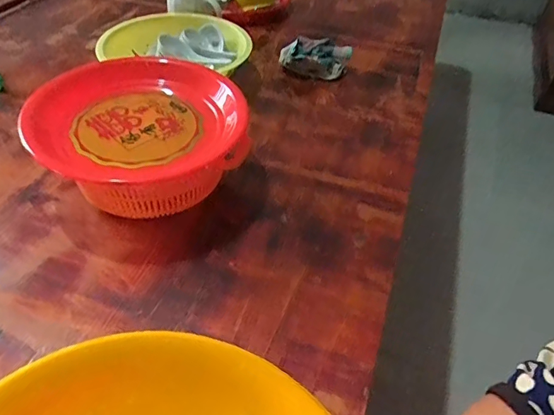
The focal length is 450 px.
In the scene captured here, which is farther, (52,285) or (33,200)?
(33,200)

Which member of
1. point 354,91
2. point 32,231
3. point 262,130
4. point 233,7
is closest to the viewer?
point 32,231

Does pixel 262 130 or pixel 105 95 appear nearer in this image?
pixel 105 95

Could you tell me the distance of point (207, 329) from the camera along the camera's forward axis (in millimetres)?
449

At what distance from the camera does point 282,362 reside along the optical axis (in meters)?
0.425

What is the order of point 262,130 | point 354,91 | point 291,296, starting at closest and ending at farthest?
1. point 291,296
2. point 262,130
3. point 354,91

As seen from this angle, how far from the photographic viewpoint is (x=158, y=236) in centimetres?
53.3

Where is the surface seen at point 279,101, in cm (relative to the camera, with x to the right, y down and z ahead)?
(0.4, -18.3, 77.9)

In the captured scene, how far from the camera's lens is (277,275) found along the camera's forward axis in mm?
497

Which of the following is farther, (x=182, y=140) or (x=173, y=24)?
(x=173, y=24)

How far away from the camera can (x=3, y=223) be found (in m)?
0.534

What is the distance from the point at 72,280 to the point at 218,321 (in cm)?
16.9

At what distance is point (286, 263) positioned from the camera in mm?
509

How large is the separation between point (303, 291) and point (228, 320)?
0.284ft

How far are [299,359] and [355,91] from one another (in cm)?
54.3

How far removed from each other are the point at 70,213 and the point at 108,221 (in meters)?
0.048

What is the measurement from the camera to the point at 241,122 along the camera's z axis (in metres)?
0.554

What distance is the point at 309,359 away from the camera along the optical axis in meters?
0.427

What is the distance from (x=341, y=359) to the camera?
0.431 metres

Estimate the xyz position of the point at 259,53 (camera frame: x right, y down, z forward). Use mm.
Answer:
(-34, -298, 879)

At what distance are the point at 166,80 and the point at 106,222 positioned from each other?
0.215 metres

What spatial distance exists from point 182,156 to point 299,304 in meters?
0.216

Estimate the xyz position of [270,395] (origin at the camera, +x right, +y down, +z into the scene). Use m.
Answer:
(-0.004, 0.125, 0.300)
